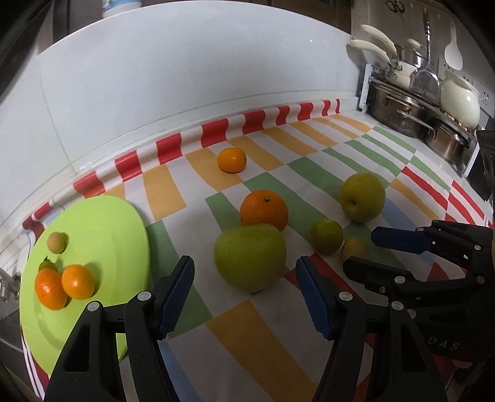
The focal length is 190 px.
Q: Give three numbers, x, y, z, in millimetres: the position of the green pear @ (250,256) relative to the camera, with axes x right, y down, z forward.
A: [3, 27, 110]
